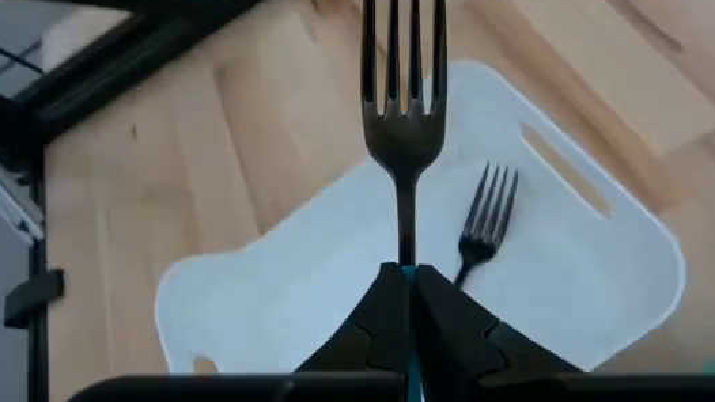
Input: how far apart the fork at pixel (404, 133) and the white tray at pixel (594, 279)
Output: 167 millimetres.
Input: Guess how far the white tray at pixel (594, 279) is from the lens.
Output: 219 millimetres.
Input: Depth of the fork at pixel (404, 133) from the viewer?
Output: 106 millimetres.
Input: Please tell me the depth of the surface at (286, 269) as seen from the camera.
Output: 272 millimetres.
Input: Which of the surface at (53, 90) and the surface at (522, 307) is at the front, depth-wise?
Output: The surface at (522, 307).
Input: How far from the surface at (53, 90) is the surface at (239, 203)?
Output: 276 millimetres.
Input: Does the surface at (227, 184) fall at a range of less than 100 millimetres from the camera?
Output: No.
